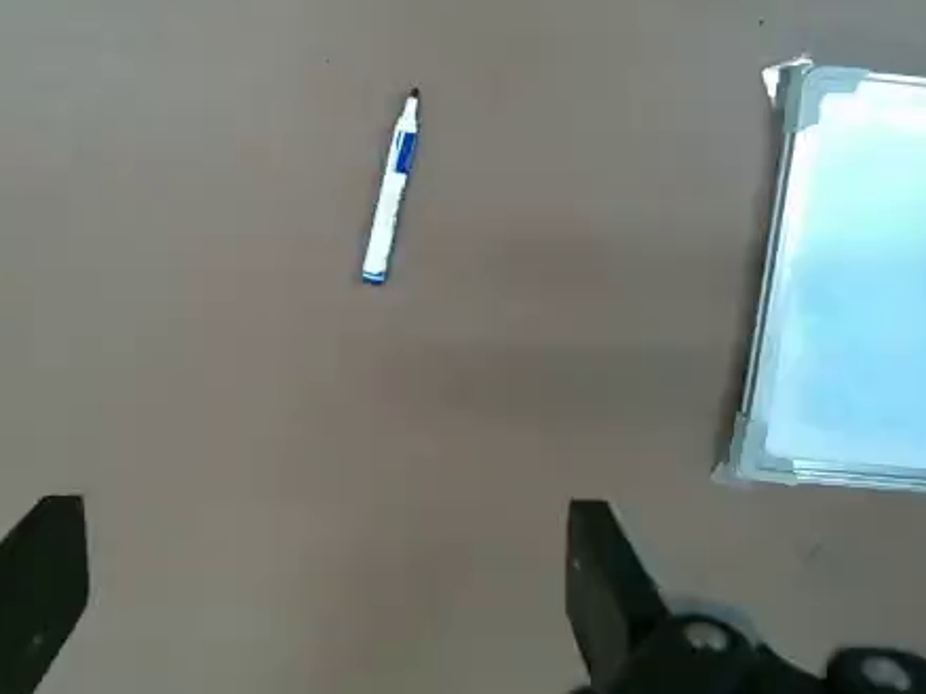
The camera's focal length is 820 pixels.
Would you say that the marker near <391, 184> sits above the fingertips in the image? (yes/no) Yes
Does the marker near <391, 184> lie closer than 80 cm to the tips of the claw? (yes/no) Yes
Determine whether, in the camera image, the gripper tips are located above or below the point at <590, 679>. Above
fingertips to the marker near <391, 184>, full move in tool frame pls 1.2 cm right, 4.1 cm up, 40.7 cm forward
